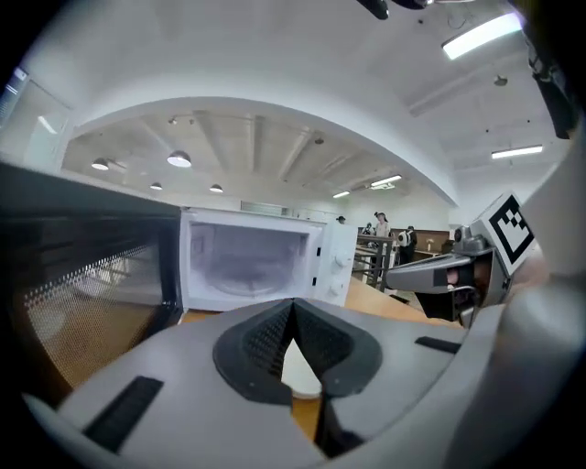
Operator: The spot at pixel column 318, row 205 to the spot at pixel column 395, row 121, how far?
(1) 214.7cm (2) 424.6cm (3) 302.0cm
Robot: 2
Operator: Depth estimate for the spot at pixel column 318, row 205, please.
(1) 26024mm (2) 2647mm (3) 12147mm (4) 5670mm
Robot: 4
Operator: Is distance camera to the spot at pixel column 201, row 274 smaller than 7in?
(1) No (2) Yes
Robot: 1
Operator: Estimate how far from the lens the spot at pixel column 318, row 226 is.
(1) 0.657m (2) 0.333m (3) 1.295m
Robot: 2
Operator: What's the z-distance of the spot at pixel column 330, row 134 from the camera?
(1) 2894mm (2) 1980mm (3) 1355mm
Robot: 3
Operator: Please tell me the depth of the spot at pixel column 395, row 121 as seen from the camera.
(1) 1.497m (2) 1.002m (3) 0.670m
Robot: 1
